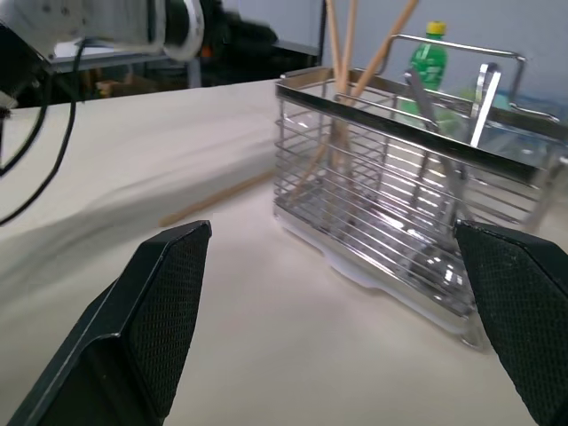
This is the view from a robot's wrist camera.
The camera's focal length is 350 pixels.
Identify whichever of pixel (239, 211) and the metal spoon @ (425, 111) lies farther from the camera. pixel (239, 211)
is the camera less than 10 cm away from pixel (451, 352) No.
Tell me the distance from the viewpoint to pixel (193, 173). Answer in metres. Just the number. 0.447
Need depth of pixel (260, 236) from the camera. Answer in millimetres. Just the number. 348
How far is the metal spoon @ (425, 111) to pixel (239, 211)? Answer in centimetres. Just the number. 22.1
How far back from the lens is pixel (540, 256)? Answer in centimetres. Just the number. 7.0
